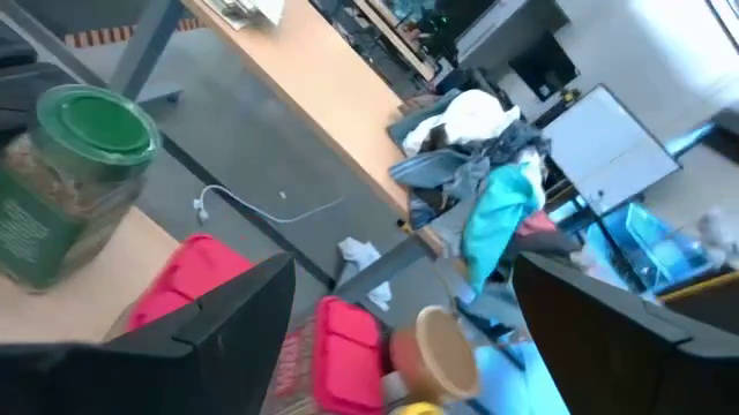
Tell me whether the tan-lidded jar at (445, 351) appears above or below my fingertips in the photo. Below
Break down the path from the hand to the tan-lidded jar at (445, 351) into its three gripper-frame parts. 3.7cm to the right, 11.0cm down, 8.8cm forward
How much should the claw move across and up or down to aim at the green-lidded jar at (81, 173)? 12.7cm to the left, 1.4cm up
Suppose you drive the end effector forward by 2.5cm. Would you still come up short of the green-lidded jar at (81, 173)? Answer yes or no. Yes
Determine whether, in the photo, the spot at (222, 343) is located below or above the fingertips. Below
